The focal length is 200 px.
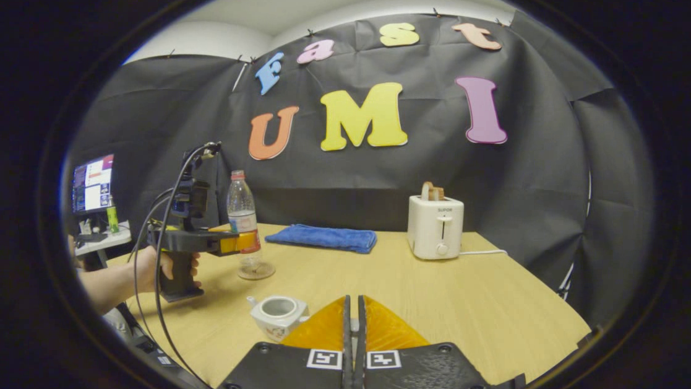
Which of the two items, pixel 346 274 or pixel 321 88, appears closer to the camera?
pixel 346 274

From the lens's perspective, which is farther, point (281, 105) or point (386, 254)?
point (281, 105)

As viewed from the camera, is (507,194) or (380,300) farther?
(507,194)

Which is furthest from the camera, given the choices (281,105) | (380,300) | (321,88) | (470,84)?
(281,105)

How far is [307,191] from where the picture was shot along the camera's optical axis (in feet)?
2.64

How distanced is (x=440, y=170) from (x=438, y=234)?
28.8 centimetres

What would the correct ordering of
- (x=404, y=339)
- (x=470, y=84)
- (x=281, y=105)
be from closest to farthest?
(x=404, y=339) → (x=470, y=84) → (x=281, y=105)

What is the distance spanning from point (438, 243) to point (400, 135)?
43.8 cm

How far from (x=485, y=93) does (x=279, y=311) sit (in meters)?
0.83

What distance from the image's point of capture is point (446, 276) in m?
0.33

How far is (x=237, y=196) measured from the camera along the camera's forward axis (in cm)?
34.8

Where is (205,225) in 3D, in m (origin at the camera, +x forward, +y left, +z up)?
(0.962, 0.861, -0.186)

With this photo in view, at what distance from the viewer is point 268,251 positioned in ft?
1.68

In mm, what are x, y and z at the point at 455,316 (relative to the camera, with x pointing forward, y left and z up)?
(197, -157, -195)

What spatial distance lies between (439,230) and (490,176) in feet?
1.08

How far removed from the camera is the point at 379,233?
27.02 inches

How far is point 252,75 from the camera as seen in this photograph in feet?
3.40

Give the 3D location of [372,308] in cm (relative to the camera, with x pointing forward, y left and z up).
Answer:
(11.5, -1.8, -8.9)

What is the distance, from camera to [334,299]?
0.28 m

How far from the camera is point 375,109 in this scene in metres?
0.69

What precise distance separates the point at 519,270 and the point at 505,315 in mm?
194

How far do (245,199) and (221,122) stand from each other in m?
1.11

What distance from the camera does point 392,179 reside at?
672 millimetres
